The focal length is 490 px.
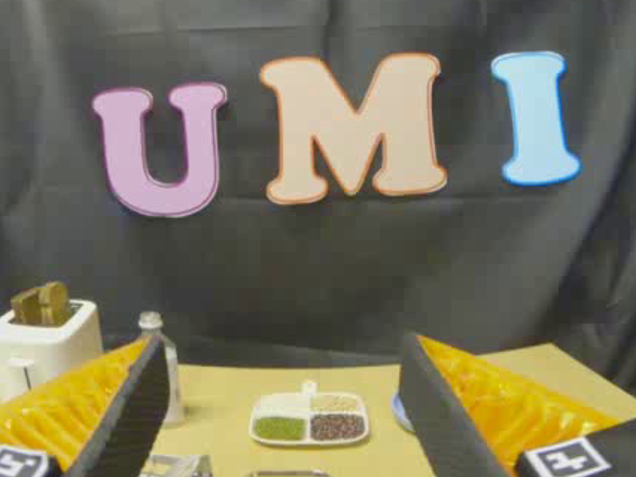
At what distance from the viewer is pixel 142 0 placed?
93.1cm

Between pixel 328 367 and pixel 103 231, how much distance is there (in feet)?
1.881

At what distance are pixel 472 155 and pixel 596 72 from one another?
396mm

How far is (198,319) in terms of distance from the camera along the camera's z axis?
39.08 inches

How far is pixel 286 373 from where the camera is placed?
83.3 cm

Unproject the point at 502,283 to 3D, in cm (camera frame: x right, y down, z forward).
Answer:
(37.2, 11.7, 94.2)

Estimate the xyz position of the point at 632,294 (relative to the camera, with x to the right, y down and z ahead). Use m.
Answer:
(0.693, 0.177, 0.920)

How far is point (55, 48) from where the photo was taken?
935mm

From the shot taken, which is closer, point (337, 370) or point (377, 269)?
point (337, 370)

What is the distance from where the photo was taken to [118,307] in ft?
3.265

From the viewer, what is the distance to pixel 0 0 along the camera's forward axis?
90.0 cm

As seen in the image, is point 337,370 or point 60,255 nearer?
point 337,370

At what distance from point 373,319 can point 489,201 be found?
35.5 centimetres

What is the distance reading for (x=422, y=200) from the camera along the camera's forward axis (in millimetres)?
948

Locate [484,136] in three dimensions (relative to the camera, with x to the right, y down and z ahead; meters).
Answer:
(0.344, -0.227, 0.936)

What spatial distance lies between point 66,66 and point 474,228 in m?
0.987

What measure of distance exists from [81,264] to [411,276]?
700 millimetres

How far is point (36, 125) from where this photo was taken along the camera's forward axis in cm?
95.7

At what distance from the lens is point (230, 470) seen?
0.540 meters

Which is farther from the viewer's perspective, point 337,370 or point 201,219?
point 201,219

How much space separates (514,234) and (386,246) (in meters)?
0.265
